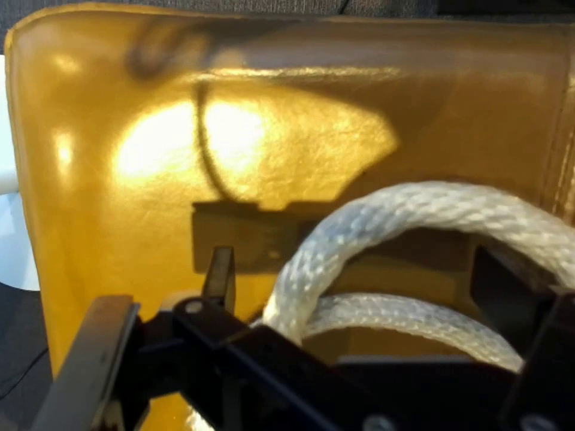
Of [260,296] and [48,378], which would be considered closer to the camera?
[260,296]

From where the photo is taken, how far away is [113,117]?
18.7cm

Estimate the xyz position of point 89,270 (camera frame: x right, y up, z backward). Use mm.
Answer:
(-93, -26, -204)

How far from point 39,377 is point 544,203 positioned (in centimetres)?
137.2

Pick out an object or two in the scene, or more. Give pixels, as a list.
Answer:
- white rope [420,206]

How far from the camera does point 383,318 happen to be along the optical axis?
176 millimetres

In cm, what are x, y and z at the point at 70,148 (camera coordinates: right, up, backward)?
(-9.5, 3.0, -19.1)

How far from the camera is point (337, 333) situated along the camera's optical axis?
192 mm

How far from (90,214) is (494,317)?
170 millimetres

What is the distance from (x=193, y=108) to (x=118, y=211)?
59mm

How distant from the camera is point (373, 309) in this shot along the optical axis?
177 millimetres

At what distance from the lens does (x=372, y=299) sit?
0.591 feet

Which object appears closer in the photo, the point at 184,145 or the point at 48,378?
the point at 184,145

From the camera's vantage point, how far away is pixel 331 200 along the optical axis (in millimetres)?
180

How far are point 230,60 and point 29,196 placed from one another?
0.11 m

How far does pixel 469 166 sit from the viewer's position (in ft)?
0.55

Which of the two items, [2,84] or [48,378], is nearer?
[2,84]

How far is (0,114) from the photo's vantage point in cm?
102.4
